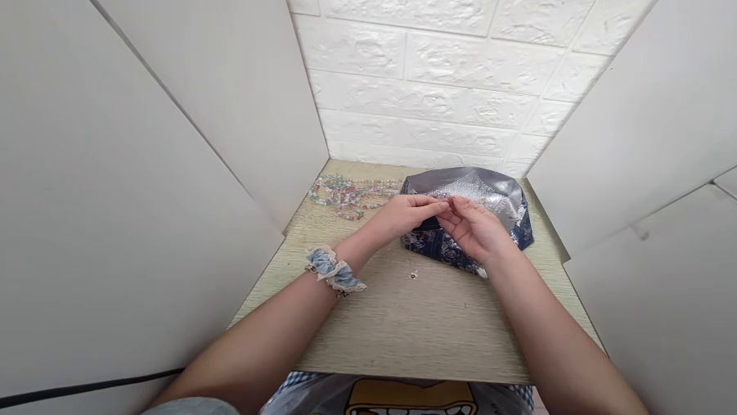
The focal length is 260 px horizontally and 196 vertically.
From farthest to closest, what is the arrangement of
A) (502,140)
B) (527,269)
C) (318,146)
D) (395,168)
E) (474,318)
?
(395,168), (318,146), (502,140), (474,318), (527,269)

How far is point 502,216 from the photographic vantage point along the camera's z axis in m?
0.404

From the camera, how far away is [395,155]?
49.0 centimetres

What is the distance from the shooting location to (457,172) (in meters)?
0.418

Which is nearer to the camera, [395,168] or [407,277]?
[407,277]

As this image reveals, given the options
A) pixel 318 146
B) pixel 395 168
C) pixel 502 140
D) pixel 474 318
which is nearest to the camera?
pixel 474 318

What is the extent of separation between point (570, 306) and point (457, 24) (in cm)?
47.3

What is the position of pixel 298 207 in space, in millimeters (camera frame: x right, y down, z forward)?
(-104, -1, 435)

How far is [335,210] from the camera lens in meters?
0.427

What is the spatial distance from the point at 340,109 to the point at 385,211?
250mm

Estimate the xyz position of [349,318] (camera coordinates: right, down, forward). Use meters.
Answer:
(-0.019, 0.162, 0.314)

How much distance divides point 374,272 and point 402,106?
32.0 cm

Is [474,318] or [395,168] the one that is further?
[395,168]

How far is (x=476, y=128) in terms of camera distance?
390mm

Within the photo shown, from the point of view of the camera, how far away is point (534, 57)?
0.895 feet

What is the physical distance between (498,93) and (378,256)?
34.7cm

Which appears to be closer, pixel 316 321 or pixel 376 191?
pixel 316 321

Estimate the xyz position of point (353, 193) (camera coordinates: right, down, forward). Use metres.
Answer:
(-0.022, -0.031, 0.443)

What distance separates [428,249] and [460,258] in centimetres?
4.5

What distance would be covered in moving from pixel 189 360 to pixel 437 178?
37.8 centimetres

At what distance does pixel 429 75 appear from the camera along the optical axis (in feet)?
1.073

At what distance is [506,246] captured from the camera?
0.909ft

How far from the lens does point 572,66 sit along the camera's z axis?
27.0 cm
